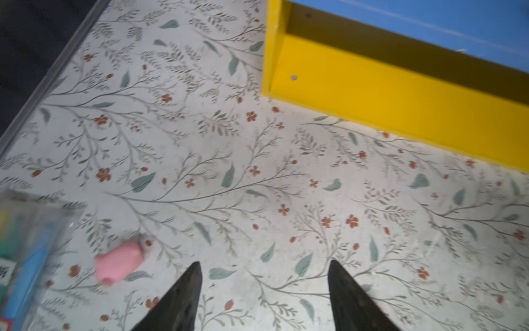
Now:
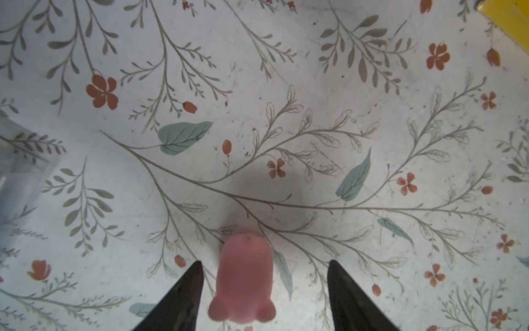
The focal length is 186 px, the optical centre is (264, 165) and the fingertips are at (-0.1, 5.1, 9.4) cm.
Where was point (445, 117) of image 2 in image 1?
[263, 138]
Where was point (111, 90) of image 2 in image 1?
[107, 172]
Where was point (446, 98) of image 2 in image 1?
[260, 130]
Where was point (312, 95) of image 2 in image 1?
[199, 147]
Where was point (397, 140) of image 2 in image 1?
[244, 154]
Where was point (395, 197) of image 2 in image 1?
[251, 178]
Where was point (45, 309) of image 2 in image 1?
[77, 293]
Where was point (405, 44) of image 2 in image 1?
[235, 116]
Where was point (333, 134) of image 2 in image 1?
[213, 160]
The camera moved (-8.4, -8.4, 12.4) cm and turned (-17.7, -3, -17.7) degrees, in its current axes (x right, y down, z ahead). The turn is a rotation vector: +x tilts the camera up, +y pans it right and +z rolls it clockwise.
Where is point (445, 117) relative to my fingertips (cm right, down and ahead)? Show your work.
Same point in image 1: (263, 138)
Lens distortion: small
Without the rotation = (263, 138) rotated by (17.7, 3, 17.7) degrees = (292, 78)
Shift in x = 292 - 445 = -153 px
Pixels from centre = 292 - 264 = 28 px
Depth = (focal length * move right - pixels from centre * move ahead) / shift = (186 * (-8.4) - 28 * 12.4) / (-153) = (-1562.4 - 347.2) / (-153) = -1909.6 / (-153) = 12.5 cm
Right of the camera: about 12.2 cm
Down from the camera: about -3.0 cm
From the fingertips = (right, down, depth) - fingertips = (12.2, -3.0, 12.5) - (-0.1, 5.1, 9.4) = (12.3, -8.1, 3.1) cm
Between the fingers? no
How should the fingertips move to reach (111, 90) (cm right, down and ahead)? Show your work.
Same point in image 1: (107, 172)
Lens distortion: small, but non-square pixels can throw off triangulation
Estimated depth: about 10.8 cm
Right of the camera: about -8.9 cm
Down from the camera: about -4.1 cm
From the fingertips = (right, down, depth) - fingertips = (-8.9, -4.1, 10.8) - (-0.1, 5.1, 9.4) = (-8.8, -9.2, 1.4) cm
Between the fingers? no
